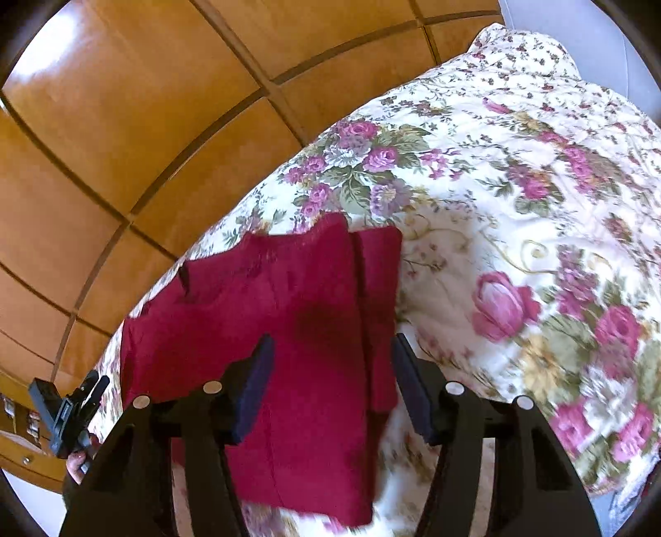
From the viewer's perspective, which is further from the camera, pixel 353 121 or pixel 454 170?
pixel 353 121

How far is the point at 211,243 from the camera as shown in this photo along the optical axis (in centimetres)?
39.8

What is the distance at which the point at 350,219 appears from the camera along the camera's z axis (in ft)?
0.96

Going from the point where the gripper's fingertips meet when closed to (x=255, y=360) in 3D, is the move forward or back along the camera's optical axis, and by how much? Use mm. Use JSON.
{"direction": "back", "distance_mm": 38}

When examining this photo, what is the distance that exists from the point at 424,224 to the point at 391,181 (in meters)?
0.09

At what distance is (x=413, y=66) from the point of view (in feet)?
1.31

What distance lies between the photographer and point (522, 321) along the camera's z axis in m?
0.15

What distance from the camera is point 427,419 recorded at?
2.59 inches

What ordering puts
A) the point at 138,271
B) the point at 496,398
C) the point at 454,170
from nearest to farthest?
the point at 496,398
the point at 454,170
the point at 138,271

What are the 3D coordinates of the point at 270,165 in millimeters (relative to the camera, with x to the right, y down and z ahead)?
(-120, -225, 468)

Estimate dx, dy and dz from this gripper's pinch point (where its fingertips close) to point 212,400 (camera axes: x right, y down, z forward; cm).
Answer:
(-3.8, 0.2, -6.2)

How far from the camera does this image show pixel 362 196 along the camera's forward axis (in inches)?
11.99

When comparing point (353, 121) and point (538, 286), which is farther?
point (353, 121)

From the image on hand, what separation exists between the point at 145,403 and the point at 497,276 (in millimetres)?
240

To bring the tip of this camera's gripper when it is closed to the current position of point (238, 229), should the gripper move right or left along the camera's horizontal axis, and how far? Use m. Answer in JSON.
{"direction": "left", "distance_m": 0.147}

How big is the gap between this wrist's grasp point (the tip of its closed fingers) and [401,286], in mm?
114

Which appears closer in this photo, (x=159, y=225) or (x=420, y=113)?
(x=420, y=113)

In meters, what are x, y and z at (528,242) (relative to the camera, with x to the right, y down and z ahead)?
(0.181, -0.032, 0.179)

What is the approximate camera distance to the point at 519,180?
211mm

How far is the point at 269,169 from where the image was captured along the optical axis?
473 millimetres

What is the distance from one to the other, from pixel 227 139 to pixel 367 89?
0.30 metres

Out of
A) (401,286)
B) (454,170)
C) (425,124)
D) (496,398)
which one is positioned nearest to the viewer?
(496,398)

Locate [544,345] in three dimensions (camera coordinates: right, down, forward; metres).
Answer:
(0.162, 0.052, 0.137)

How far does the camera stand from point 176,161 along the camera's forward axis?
37.7 cm

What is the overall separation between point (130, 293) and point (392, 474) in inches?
27.02

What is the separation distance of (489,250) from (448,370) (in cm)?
11.3

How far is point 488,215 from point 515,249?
0.156 feet
